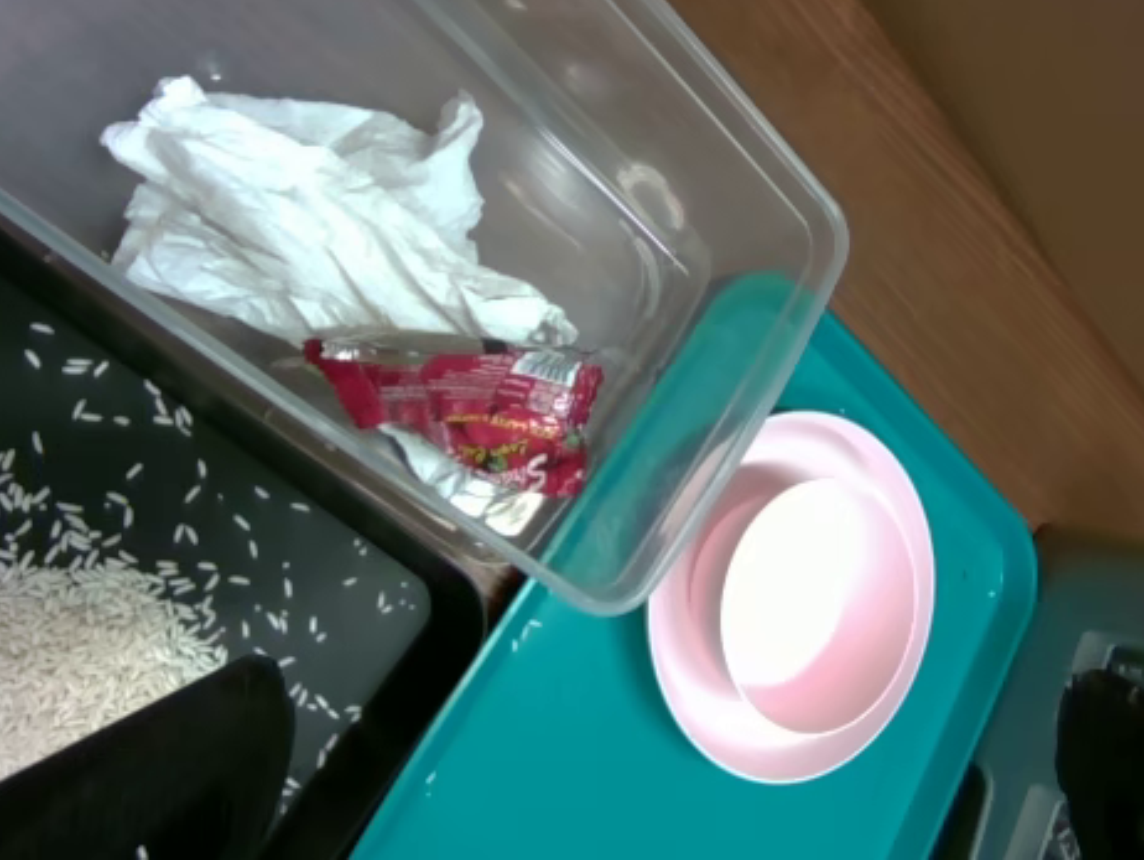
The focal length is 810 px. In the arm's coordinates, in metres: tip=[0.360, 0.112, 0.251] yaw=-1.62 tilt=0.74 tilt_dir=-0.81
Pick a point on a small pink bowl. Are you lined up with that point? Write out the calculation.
Small pink bowl: at (815, 601)
Going straight down, the gripper lands at: (329, 529)
Error right in the picture ≈ 0.245 m
Error up in the picture ≈ -0.047 m
Picture right, in the arm's axes = (cos(yaw), sin(yaw)) = (cos(-1.62), sin(-1.62)) = (-0.049, -0.999)
Picture up, in the arm's axes = (-sin(yaw), cos(yaw)) = (0.999, -0.049)
Move = error right × picture right + error up × picture up = 0.245 × (-0.049, -0.999) + (-0.047) × (0.999, -0.049) = (-0.059, -0.242) m
New position = tip + move = (0.360, 0.112) + (-0.059, -0.242) = (0.301, -0.130) m
Distance to move = √((-0.059)² + (-0.242)²) = 0.249 m
Lined up (within 0.02 m)? 0.249 ≥ 0.02, so no
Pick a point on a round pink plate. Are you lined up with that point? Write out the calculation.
Round pink plate: at (810, 447)
Going straight down, the gripper lands at: (329, 529)
Error right in the picture ≈ 0.233 m
Error up in the picture ≈ 0.035 m
Picture right, in the arm's axes = (cos(yaw), sin(yaw)) = (cos(-1.62), sin(-1.62)) = (-0.049, -0.999)
Picture up, in the arm's axes = (-sin(yaw), cos(yaw)) = (0.999, -0.049)
Move = error right × picture right + error up × picture up = 0.233 × (-0.049, -0.999) + 0.035 × (0.999, -0.049) = (0.024, -0.234) m
New position = tip + move = (0.360, 0.112) + (0.024, -0.234) = (0.384, -0.122) m
Distance to move = √(0.024² + (-0.234)²) = 0.235 m
Lined up (within 0.02 m)? 0.235 ≥ 0.02, so no
